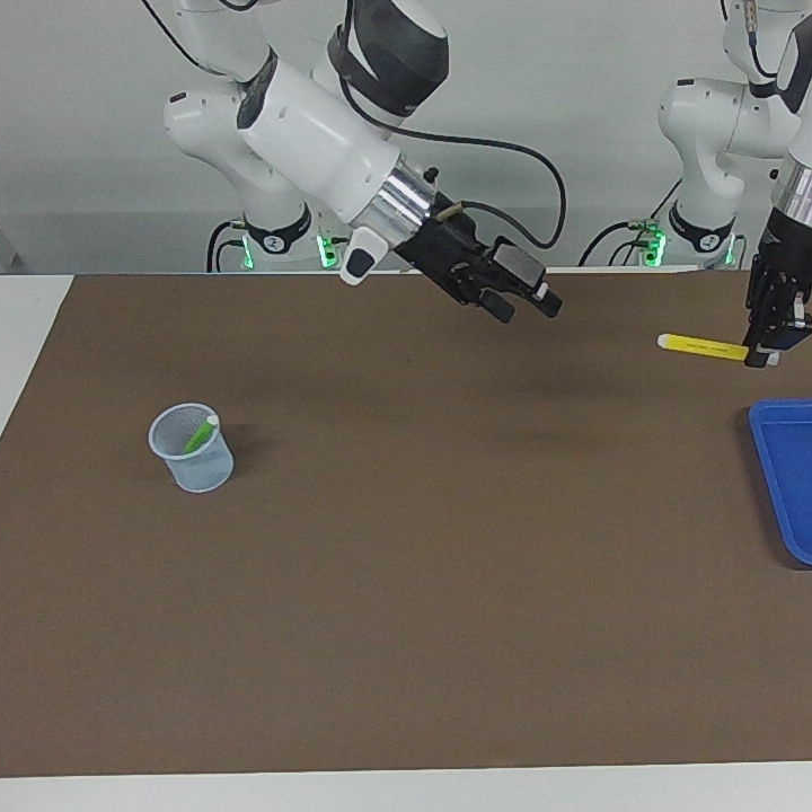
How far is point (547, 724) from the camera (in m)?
0.812
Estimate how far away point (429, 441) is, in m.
1.038
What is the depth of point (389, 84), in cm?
63.2
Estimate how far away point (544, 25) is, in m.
1.512
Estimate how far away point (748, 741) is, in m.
0.799
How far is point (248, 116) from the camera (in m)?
0.586
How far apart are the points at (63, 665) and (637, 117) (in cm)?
160.3
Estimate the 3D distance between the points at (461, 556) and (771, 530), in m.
0.428
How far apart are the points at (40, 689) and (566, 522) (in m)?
0.679
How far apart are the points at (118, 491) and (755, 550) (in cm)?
88.9
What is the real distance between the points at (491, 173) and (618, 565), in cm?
123.2
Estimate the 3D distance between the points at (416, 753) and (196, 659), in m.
0.295
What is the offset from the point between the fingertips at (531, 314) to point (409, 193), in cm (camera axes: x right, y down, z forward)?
-11.8, -9.5, -12.4
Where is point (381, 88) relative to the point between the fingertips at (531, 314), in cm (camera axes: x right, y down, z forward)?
-14.4, -19.0, -12.7
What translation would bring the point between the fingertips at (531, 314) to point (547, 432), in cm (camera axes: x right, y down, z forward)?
3.8, 14.1, 28.8
